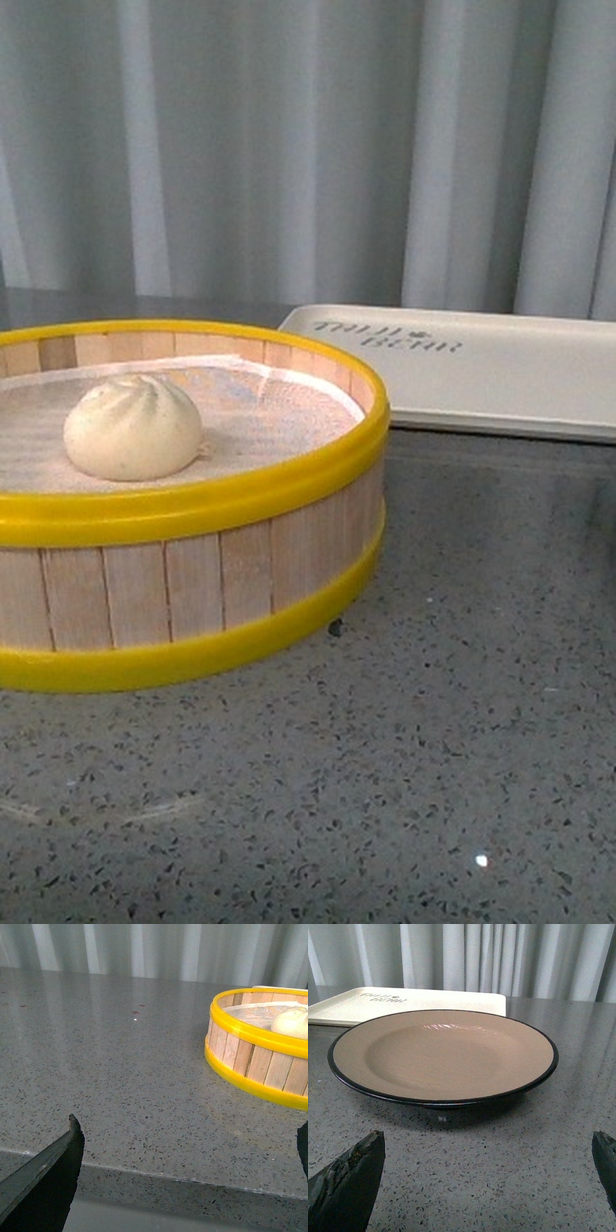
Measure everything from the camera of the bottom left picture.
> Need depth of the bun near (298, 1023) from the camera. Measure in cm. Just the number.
28.8
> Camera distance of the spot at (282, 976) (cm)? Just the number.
70.7
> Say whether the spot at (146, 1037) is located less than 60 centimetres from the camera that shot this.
Yes
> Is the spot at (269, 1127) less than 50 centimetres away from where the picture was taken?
Yes
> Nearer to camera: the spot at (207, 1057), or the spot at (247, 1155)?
spot at (247, 1155)
